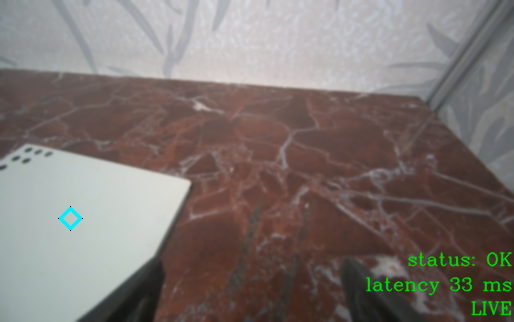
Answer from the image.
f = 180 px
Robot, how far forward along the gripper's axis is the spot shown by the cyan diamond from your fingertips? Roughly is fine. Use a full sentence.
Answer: Projected onto the approach axis, the distance from the fingertips to the spot shown by the cyan diamond comes to 9 cm.
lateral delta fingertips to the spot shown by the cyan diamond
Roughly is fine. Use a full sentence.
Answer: The lateral shift required before the jaws line up with the spot shown by the cyan diamond is 19 cm to the left.
